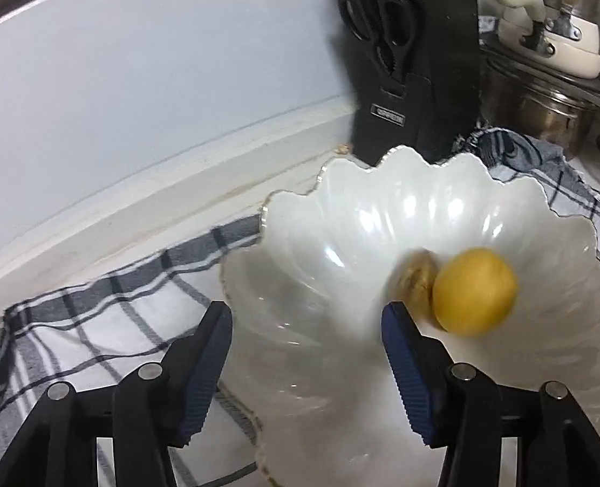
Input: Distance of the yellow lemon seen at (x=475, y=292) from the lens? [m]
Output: ~0.19 meters
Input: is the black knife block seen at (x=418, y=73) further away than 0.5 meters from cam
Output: no
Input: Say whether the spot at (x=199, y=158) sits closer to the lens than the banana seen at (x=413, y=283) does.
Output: no
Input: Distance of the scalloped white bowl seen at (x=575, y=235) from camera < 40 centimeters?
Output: yes
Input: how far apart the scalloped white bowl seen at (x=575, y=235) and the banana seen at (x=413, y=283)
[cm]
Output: ~15 centimeters
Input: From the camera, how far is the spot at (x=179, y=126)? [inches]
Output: ~11 inches
